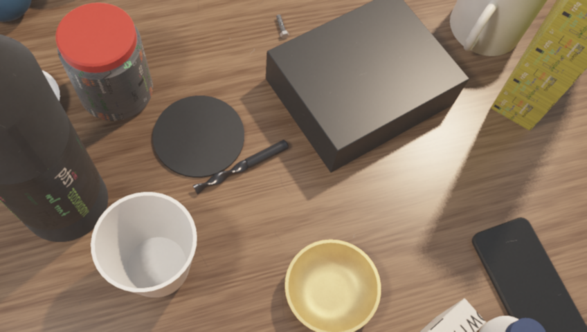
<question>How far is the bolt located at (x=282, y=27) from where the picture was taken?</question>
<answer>74.4 cm</answer>
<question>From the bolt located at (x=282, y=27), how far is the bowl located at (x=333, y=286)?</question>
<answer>32.1 cm</answer>
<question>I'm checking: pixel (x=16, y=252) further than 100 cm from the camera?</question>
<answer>No</answer>
